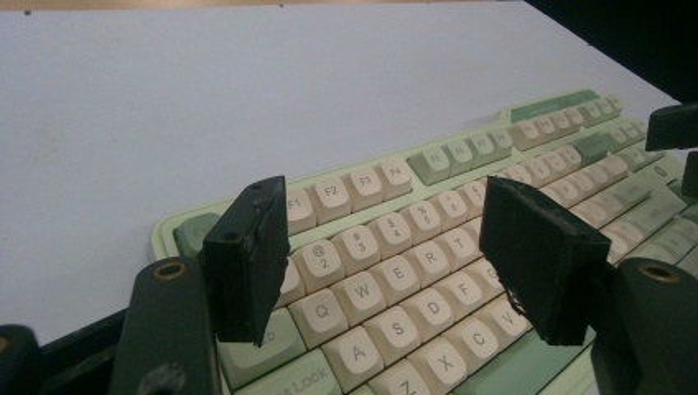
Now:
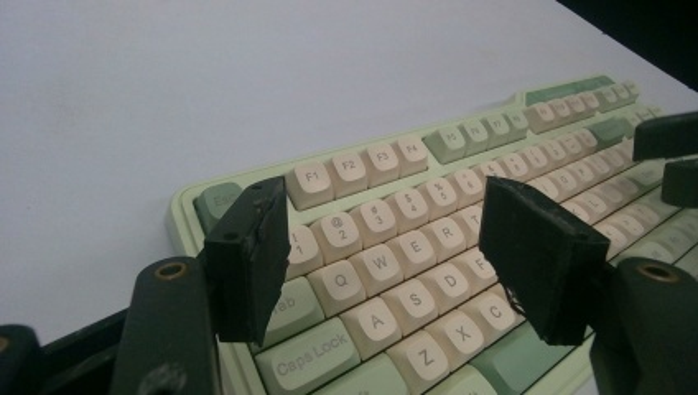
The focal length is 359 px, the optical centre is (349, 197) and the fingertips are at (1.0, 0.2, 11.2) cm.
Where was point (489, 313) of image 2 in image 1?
[472, 340]
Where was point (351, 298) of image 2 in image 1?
[332, 329]
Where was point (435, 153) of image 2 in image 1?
[419, 175]
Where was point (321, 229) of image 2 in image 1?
[303, 258]
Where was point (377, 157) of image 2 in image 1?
[360, 181]
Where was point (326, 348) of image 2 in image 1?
[306, 383]
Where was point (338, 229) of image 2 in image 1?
[320, 258]
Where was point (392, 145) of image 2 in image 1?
[375, 169]
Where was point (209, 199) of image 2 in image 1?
[189, 231]
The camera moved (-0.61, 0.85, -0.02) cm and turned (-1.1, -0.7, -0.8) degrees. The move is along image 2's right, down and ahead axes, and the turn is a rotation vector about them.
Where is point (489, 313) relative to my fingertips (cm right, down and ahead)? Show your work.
Same point in image 1: (472, 340)
Lens distortion: small
Without the rotation = (472, 340) rotated by (1.1, 0.7, 0.8) degrees = (474, 334)
Parallax in y = 334 - 313 = 21 px
Pixels from centre = 334 - 197 = 137 px
Depth = (focal length * move down - pixels from centre * move ahead) / parallax = (359 * 0.85 - 137 * (-0.02)) / 21 = (305.15 - (-2.74)) / 21 = 307.89 / 21 = 14.7 cm
Right of the camera = (x - centre x) * depth / focal length = (489 - 349) * 14.7 / 359 = 5.7 cm
Down from the camera = (y - centre y) * depth / focal length = (313 - 197) * 14.7 / 359 = 4.7 cm
Offset = (right, down, depth) - fingertips = (5.7, 4.7, 14.7) - (1.0, 0.2, 11.2) = (4.7, 4.5, 3.5) cm
Between the fingers? no
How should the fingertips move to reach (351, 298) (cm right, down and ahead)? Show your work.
Same point in image 1: (332, 329)
Lens distortion: small
Without the rotation = (332, 329) rotated by (1.1, 0.7, 0.8) degrees = (335, 321)
Parallax in y = 321 - 298 = 23 px
Pixels from centre = 321 - 197 = 124 px
Depth = (focal length * move down - pixels from centre * move ahead) / parallax = (359 * 0.85 - 124 * (-0.02)) / 23 = (305.15 - (-2.48)) / 23 = 307.63 / 23 = 13.4 cm
Right of the camera = (x - centre x) * depth / focal length = (351 - 349) * 13.4 / 359 = 0.1 cm
Down from the camera = (y - centre y) * depth / focal length = (298 - 197) * 13.4 / 359 = 3.8 cm
Offset = (right, down, depth) - fingertips = (0.1, 3.8, 13.4) - (1.0, 0.2, 11.2) = (-0.9, 3.6, 2.2) cm
Between the fingers? no
